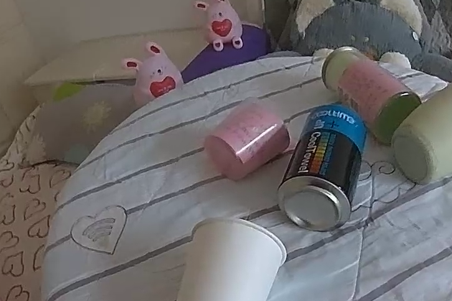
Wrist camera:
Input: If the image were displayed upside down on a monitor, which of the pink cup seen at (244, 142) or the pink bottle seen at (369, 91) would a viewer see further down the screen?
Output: the pink bottle
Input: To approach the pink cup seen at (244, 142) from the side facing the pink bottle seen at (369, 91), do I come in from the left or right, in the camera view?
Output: right
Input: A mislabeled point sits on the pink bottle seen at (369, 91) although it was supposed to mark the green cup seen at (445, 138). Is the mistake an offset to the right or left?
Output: left
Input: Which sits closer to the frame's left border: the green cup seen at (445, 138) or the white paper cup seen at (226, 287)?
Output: the white paper cup
